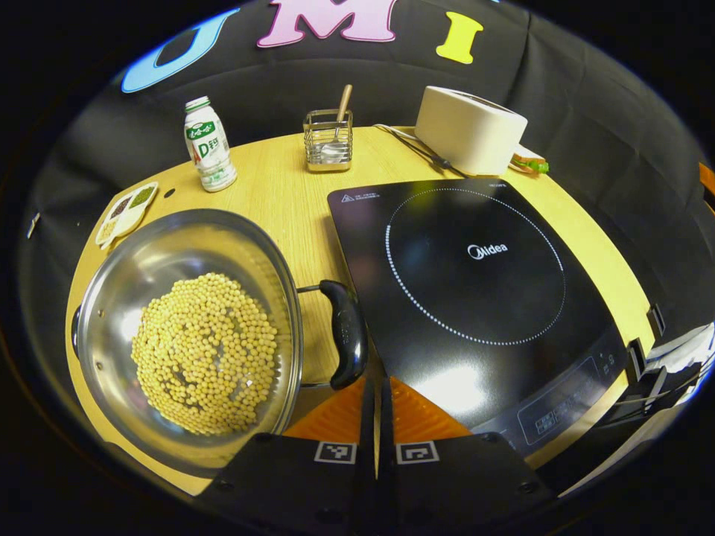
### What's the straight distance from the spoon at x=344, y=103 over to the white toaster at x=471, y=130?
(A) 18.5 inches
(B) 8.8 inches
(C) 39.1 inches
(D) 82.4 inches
B

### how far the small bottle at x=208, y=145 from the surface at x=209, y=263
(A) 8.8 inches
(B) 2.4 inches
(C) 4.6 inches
A

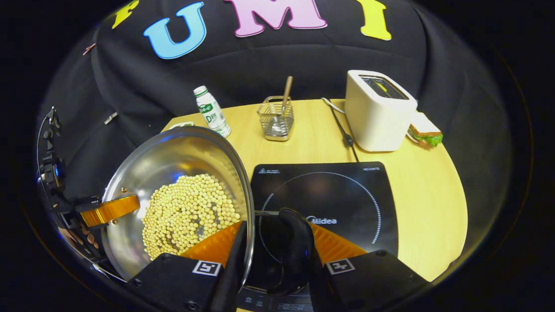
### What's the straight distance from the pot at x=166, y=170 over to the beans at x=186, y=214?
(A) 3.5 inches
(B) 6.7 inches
A

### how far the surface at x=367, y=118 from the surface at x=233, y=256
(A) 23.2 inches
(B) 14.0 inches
B

